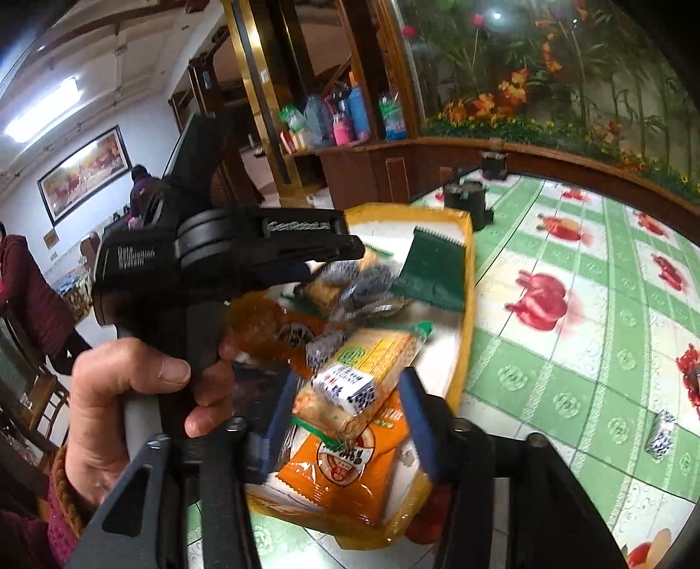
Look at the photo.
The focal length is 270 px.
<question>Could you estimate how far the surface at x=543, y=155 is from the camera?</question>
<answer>0.769 m</answer>
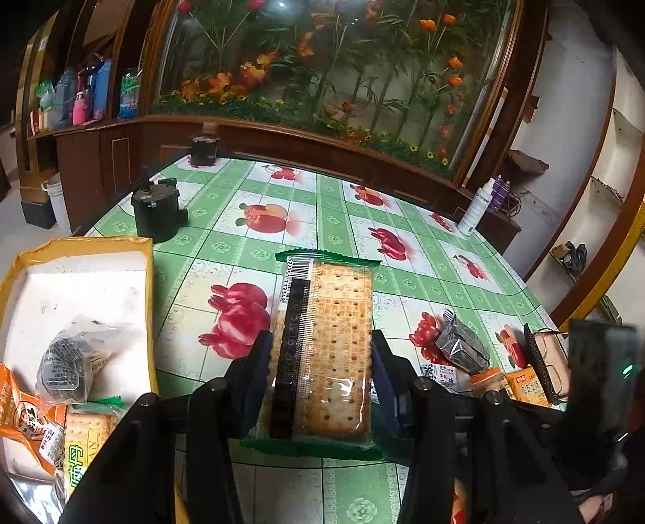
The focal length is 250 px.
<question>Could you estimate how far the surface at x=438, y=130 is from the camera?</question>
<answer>1.131 m</answer>
